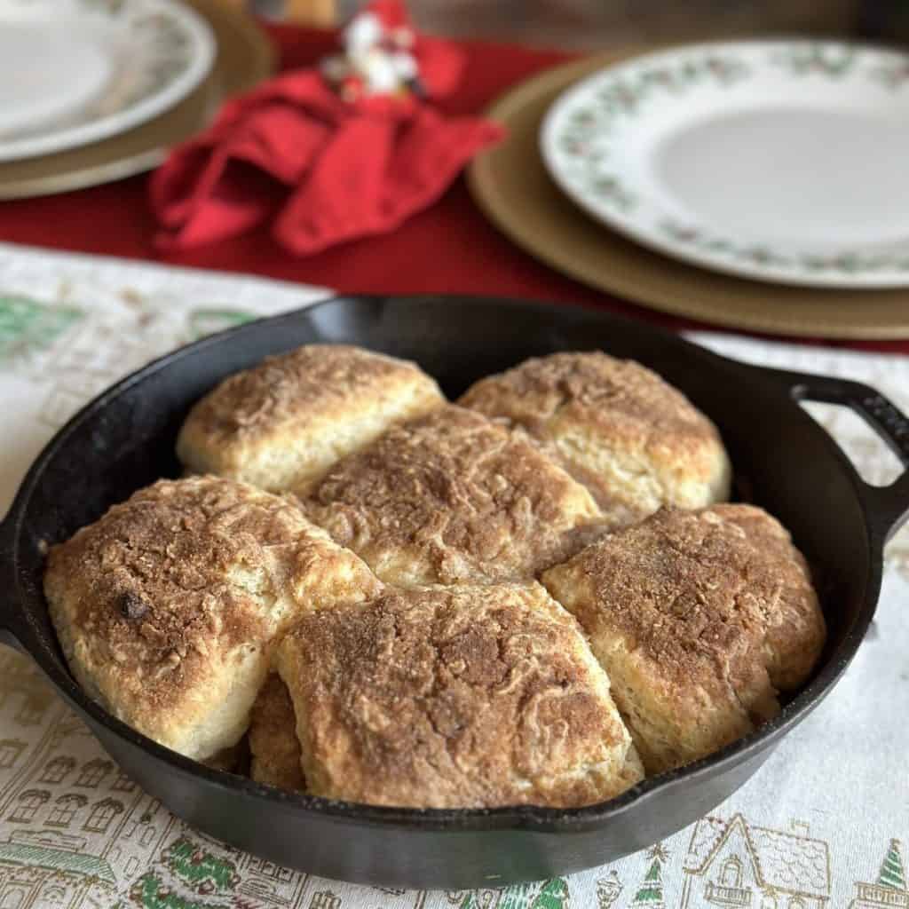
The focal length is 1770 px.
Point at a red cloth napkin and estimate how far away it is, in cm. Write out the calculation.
Pixel: (316, 161)
Endpoints: (153, 204), (496, 125)
Span in the image = √((496 − 153)² + (204 − 125)²) = 352 px
Actual span ≈ 17.4 cm
Distance = focal length × actual span ÷ span in the image = 1770 × 17.4 ÷ 352 = 87.5 cm
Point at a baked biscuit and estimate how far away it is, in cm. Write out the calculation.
Pixel: (454, 703)
Endpoints: (281, 675), (626, 730)
Span in the image = √((626 − 281)² + (730 − 675)²) = 349 px
Actual span ≈ 9.7 cm
Distance = focal length × actual span ÷ span in the image = 1770 × 9.7 ÷ 349 = 49.2 cm
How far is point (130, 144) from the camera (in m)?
0.884
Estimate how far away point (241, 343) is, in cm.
66.1
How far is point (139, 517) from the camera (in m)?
0.553
